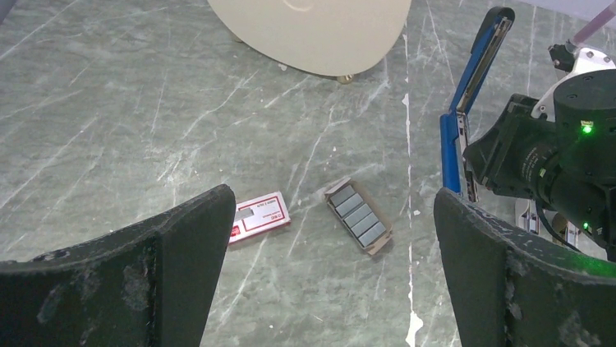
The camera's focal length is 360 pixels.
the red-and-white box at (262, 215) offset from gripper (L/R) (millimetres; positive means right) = -85
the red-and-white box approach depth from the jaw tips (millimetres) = 103
